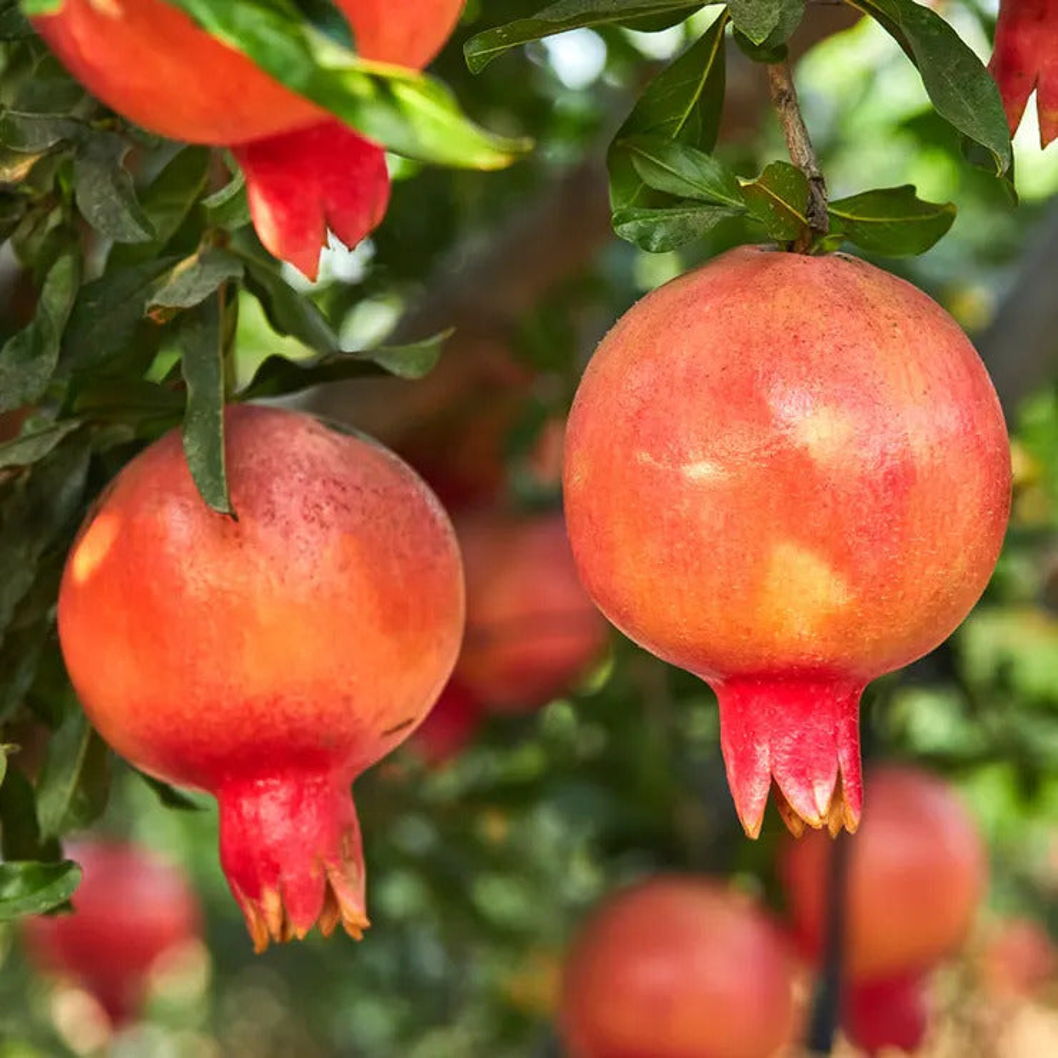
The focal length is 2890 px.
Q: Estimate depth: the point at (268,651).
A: 56.8 cm.
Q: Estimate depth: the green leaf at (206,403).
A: 59.1 cm.
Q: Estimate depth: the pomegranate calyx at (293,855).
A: 59.0 cm.
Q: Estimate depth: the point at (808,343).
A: 53.1 cm.
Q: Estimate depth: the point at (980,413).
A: 54.1 cm.
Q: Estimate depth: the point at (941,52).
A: 56.6 cm.
